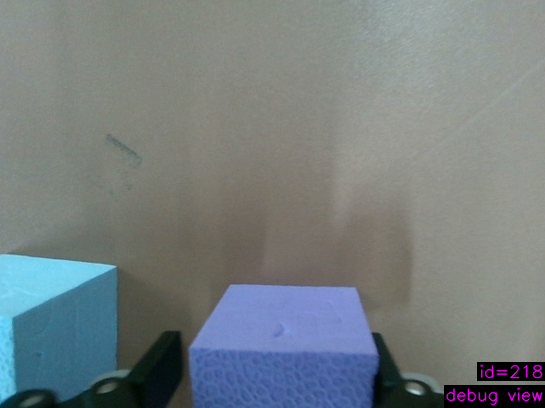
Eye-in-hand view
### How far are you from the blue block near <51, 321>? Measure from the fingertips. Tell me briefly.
Estimated at 9.0 cm.

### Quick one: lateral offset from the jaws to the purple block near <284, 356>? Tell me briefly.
From here, 0.7 cm right.

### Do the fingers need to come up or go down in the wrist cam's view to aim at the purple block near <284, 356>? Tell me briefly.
Should be up.

